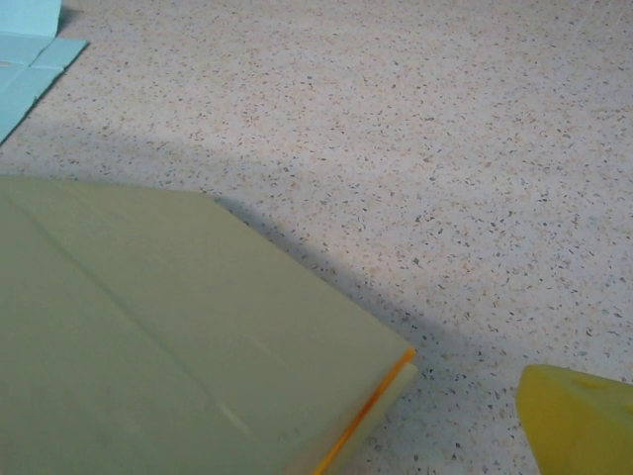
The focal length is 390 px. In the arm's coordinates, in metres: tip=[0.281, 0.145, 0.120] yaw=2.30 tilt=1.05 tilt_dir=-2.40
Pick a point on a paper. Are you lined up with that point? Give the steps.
Paper: at (34, 56)
Going straight down, the gripper lands at: (327, 441)
Error right in the image ≈ -0.269 m
Error up in the image ≈ 0.319 m
Image right, in the arm's axes = (cos(yaw), sin(yaw)) = (cos(2.30), sin(2.30)) = (-0.666, 0.746)
Image up, in the arm's axes = (-sin(yaw), cos(yaw)) = (-0.746, -0.666)
Move = error right × image right + error up × image up = -0.269 × (-0.666, 0.746) + 0.319 × (-0.746, -0.666) = (-0.059, -0.413) m
Target = tip + move = (0.281, 0.145) + (-0.059, -0.413) = (0.222, -0.268) m
Length of the move = √((-0.059)² + (-0.413)²) = 0.417 m
Lined up (within 0.02 m)? 0.417 ≥ 0.02, so no
